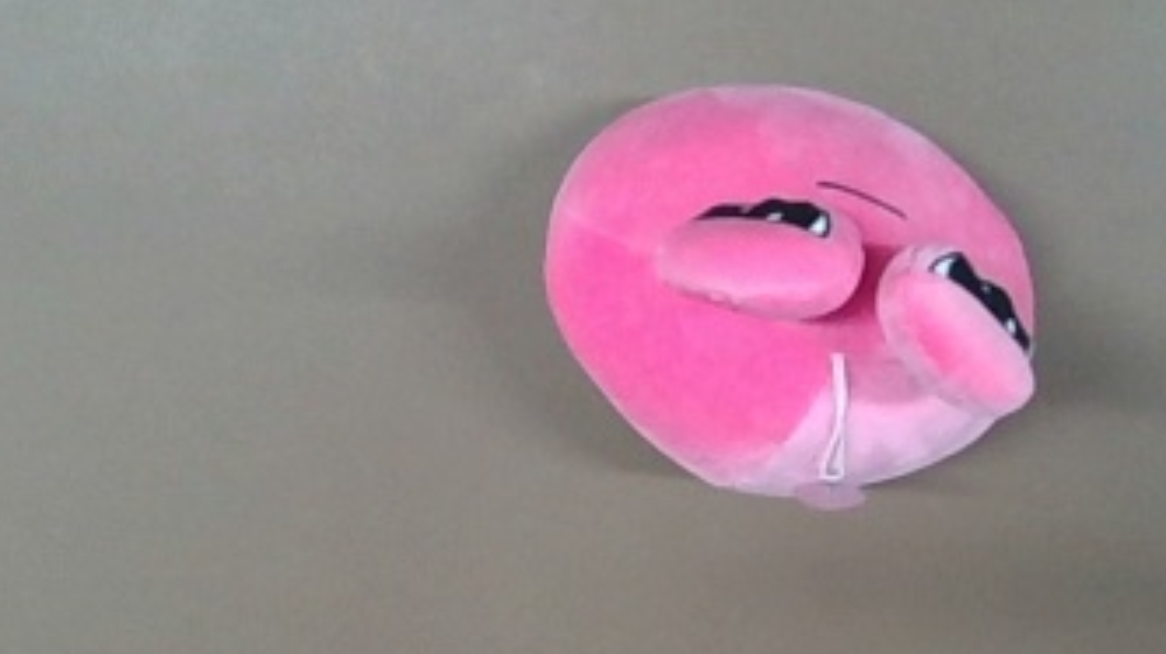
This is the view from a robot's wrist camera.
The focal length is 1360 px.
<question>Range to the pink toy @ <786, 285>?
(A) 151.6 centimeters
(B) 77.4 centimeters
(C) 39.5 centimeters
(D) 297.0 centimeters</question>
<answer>(C)</answer>
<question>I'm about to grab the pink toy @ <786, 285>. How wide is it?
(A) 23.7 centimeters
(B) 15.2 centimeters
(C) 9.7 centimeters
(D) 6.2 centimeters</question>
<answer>(B)</answer>
